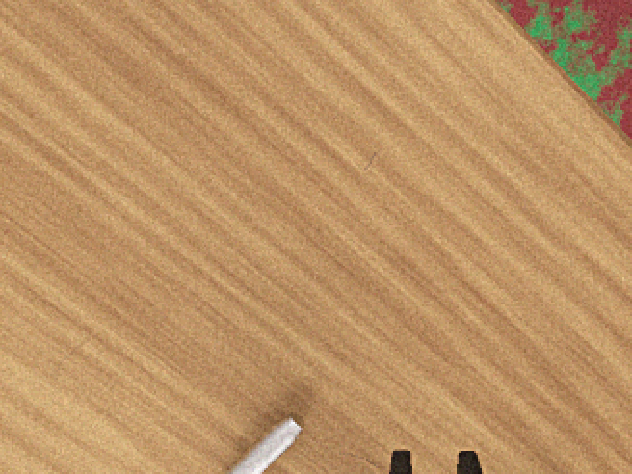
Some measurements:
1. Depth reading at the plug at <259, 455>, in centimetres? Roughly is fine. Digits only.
25
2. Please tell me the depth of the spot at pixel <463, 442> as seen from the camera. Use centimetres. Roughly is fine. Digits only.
25
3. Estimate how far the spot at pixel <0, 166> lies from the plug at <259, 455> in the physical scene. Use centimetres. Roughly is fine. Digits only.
12
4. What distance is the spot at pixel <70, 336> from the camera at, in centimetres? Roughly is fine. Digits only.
26
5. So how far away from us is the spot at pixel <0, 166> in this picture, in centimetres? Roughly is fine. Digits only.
24
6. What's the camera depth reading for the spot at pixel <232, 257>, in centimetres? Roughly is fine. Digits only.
24
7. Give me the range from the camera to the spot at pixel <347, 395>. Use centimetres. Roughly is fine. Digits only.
25
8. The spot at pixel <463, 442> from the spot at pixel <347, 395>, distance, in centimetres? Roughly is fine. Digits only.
4
